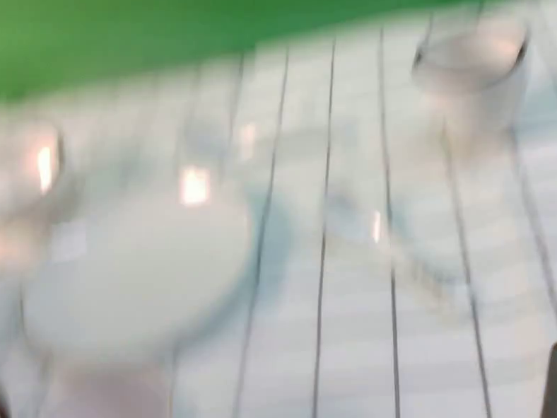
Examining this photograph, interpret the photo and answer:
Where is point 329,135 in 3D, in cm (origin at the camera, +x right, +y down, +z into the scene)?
(4.4, -6.5, 56.4)

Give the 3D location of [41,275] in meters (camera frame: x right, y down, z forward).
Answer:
(-0.189, 0.054, 0.547)

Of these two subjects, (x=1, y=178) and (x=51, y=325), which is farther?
(x=1, y=178)

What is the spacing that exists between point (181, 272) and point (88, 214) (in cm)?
14.5

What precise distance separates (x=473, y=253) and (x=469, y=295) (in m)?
0.034

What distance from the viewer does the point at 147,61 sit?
0.716 m

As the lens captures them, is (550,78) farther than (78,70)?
No

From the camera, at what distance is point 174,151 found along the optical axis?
0.639 metres

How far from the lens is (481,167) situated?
459mm

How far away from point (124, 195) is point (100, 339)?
0.178 m

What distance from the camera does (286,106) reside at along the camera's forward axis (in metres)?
0.626

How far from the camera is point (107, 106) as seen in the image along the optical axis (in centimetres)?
76.3

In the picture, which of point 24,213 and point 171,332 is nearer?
point 171,332

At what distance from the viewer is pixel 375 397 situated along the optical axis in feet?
1.165

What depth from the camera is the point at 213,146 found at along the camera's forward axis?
618 mm

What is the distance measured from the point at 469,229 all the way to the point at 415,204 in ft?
0.169

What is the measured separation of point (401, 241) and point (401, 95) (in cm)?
18.3

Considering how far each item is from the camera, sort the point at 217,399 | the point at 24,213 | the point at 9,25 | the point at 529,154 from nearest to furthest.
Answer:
the point at 217,399 → the point at 529,154 → the point at 24,213 → the point at 9,25

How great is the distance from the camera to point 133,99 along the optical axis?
0.755 meters

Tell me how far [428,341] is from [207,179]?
0.913ft

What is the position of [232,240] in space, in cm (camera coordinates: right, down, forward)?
(-3.4, 2.4, 48.7)

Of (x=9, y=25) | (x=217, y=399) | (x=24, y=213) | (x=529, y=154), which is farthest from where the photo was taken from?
(x=9, y=25)

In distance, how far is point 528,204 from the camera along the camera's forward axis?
0.415m
